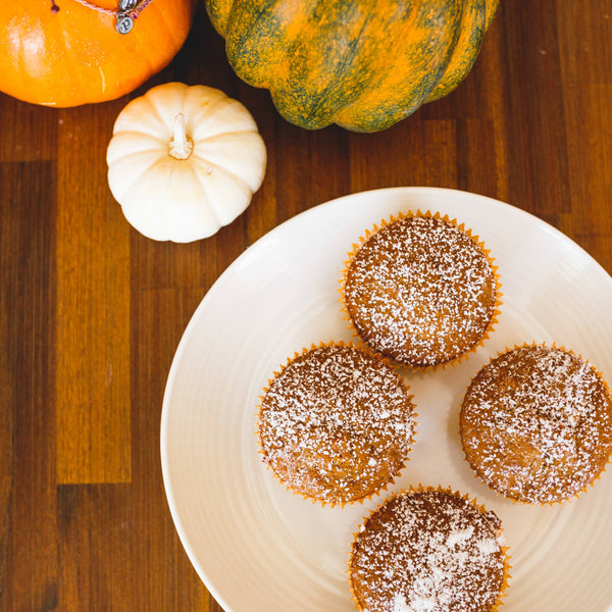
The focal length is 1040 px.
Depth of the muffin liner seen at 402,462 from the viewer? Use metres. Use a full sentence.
Relative to the camera, the muffin liner seen at 402,462 sits at a depth of 0.454 metres.
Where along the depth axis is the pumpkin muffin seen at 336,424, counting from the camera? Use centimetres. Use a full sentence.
The pumpkin muffin seen at 336,424 is at a depth of 43.3 centimetres.
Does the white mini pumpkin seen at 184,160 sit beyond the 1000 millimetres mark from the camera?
no
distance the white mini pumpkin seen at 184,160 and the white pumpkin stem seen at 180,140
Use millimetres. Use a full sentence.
Going straight from the white mini pumpkin seen at 184,160 to the white pumpkin stem seen at 180,140 covers 12 millimetres.
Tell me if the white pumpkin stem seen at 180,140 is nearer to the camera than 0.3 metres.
no
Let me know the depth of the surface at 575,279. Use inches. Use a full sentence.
The distance between the lens and the surface at 575,279 is 18.7 inches.
